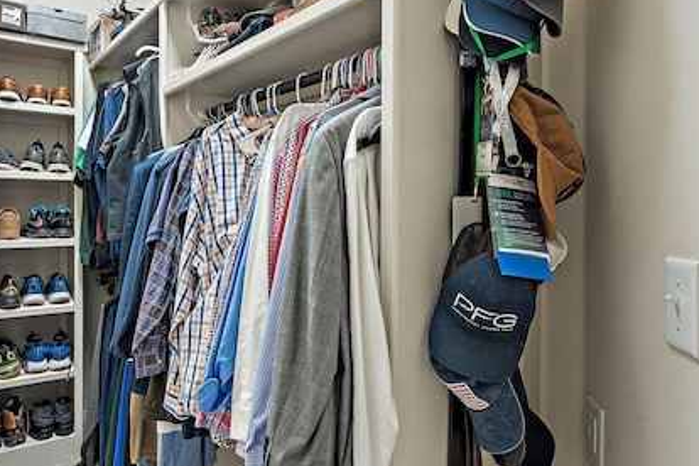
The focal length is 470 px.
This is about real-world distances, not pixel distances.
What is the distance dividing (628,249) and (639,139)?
175 mm

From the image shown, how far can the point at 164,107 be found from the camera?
166 cm

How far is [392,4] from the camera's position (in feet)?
2.72

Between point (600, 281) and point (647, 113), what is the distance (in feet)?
1.01

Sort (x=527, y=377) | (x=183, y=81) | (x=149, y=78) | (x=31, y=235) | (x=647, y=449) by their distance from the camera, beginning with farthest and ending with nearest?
(x=31, y=235) → (x=149, y=78) → (x=183, y=81) → (x=527, y=377) → (x=647, y=449)

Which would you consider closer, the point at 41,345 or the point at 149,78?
the point at 149,78

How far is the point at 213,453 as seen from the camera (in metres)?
1.50

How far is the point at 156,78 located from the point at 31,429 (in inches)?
73.9

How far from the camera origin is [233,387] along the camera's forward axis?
997mm

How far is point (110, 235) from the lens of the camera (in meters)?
1.84

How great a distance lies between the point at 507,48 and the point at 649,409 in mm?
593

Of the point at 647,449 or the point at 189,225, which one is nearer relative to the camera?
the point at 647,449

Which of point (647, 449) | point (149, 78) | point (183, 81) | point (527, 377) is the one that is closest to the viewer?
point (647, 449)

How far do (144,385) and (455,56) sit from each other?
1234 mm

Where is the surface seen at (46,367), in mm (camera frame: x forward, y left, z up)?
(2205, 1513, -669)

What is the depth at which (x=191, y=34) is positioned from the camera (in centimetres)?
168

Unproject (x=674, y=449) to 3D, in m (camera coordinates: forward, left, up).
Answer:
(0.72, -0.43, -0.29)

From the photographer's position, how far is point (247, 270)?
3.32ft

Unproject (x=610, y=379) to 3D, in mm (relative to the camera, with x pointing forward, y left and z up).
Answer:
(890, -434, -244)

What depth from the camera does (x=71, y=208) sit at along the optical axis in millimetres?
2399

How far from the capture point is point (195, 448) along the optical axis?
1.44 meters

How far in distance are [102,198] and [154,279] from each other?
3.50 ft

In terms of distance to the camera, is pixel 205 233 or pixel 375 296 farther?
pixel 205 233
